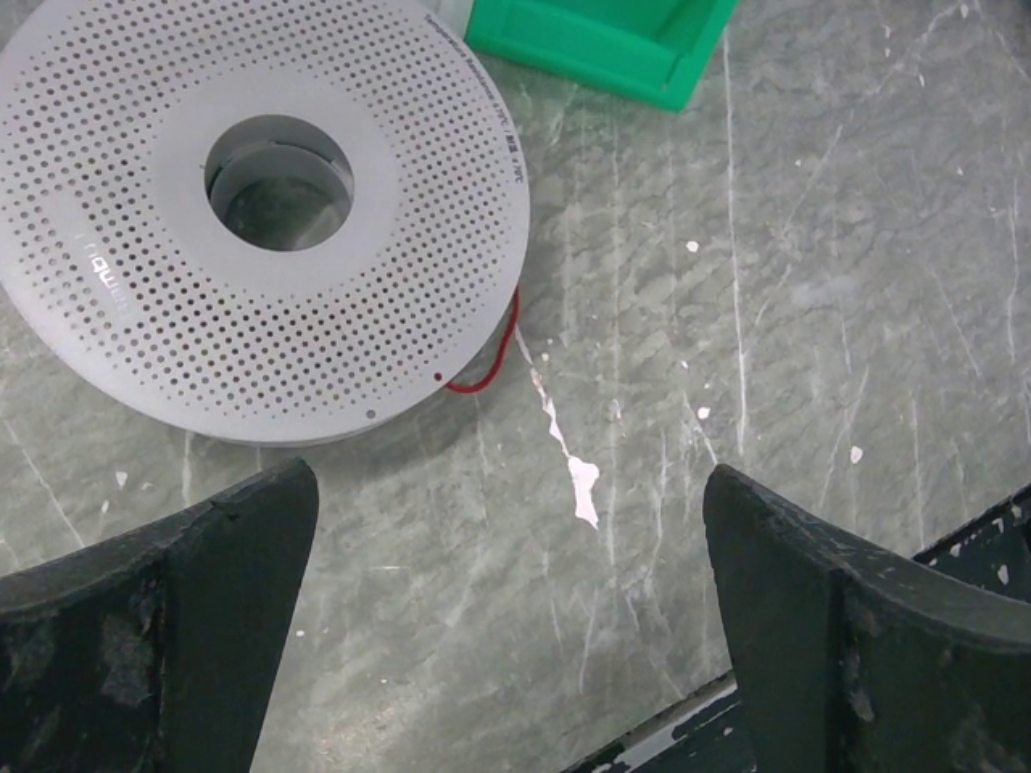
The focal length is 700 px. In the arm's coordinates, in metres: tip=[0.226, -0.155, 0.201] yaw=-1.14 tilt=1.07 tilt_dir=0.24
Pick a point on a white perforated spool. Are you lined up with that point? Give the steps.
White perforated spool: at (260, 345)
Spot straight below the gripper: (389, 484)
Offset right in the image ~ -0.059 m
Offset up in the image ~ 0.049 m
Image right, in the arm's axes = (cos(yaw), sin(yaw)) = (cos(-1.14), sin(-1.14)) = (0.418, -0.909)
Image up, in the arm's axes = (-sin(yaw), cos(yaw)) = (0.909, 0.418)
Move = offset right * image right + offset up * image up = -0.059 * (0.418, -0.909) + 0.049 * (0.909, 0.418) = (0.020, 0.074) m
New position = tip + move = (0.226, -0.155) + (0.020, 0.074) = (0.246, -0.081) m
Length of the move = sqrt(0.020**2 + 0.074**2) = 0.077 m
Lined up (within 0.02 m)? 0.077 >= 0.02, so no
